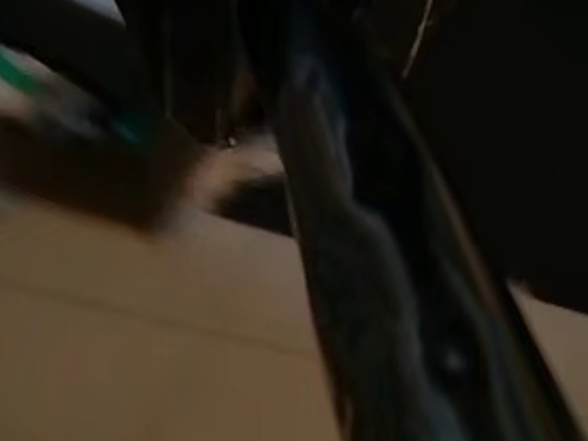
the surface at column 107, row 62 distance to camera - 23.0 inches
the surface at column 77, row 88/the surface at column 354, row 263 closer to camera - The surface at column 354, row 263
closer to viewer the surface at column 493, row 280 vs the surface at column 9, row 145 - The surface at column 493, row 280
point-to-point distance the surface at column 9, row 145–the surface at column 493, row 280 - 24.1 inches
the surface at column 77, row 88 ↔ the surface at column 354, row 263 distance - 22.8 inches
